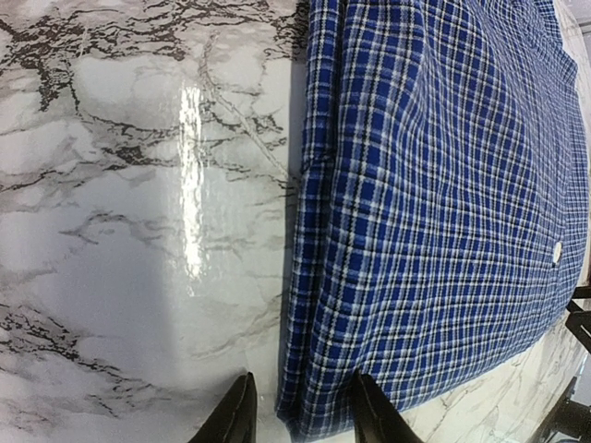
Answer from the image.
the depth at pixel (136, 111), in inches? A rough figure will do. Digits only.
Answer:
3
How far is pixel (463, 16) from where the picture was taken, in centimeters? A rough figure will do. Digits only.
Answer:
10
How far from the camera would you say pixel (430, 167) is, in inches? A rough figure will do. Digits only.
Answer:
4
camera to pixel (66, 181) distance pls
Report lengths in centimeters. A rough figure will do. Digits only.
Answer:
7
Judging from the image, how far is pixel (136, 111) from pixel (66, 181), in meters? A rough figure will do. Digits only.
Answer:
0.03
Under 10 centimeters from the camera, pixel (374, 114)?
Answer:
Yes.
